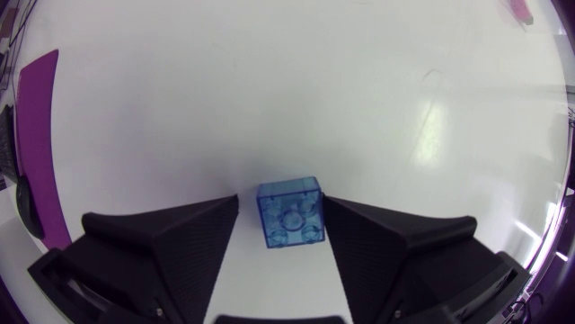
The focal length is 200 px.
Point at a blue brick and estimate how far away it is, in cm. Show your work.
Location: (290, 208)
Edge pixels: (260, 217), (321, 208)
Apparent size = sqrt((321 - 260)**2 + (217 - 208)**2) = 62 px
Physical size ~ 3.1 cm
Distance from the camera = focal length * physical size / apparent size = 200 * 3.1 / 62 = 10.0 cm
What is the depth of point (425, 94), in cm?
10.3
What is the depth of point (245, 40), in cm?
10.2
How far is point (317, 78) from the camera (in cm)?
10.5
